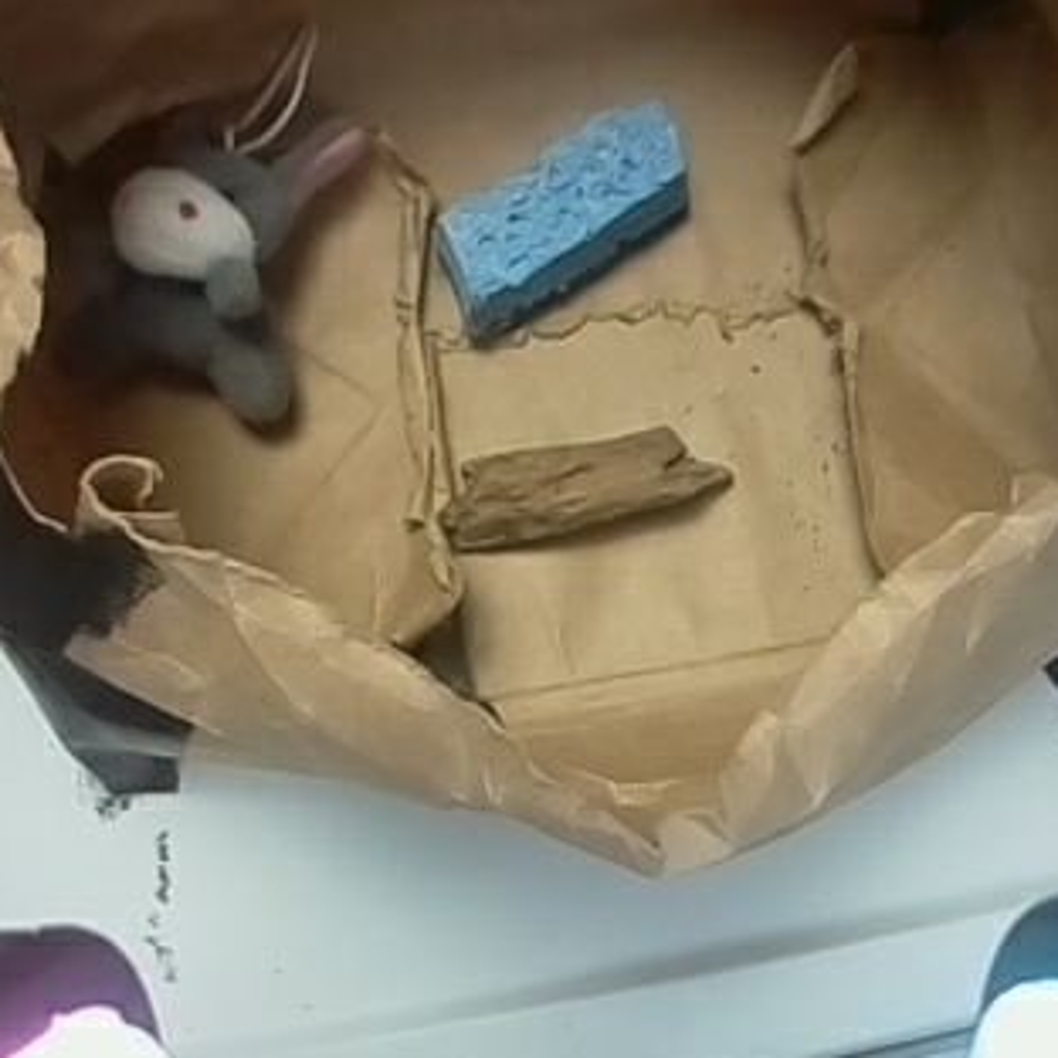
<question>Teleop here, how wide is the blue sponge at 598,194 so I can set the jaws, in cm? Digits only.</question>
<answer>3.1</answer>
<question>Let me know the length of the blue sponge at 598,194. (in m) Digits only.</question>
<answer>0.066</answer>
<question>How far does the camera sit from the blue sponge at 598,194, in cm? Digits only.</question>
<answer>27.8</answer>
